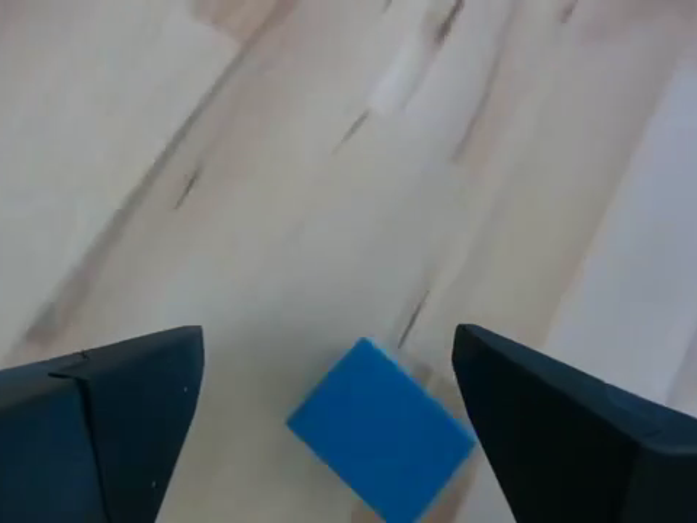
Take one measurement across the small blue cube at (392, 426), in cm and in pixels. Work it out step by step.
True size ≈ 3.0 cm
Edges: (344, 479), (425, 390)
Size in pixels = √((425 - 344)² + (479 - 390)²) = 120 px
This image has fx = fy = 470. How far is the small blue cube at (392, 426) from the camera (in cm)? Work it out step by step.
Depth = focal length · true size / size in pixels = 470 · 3.0 / 120 = 11.8 cm
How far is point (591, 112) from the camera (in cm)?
16.4
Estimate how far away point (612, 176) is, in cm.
16.0
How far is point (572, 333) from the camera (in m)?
0.15
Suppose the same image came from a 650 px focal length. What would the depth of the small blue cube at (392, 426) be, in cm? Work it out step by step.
Depth = focal length · true size / size in pixels = 650 · 3.0 / 120 = 16.2 cm
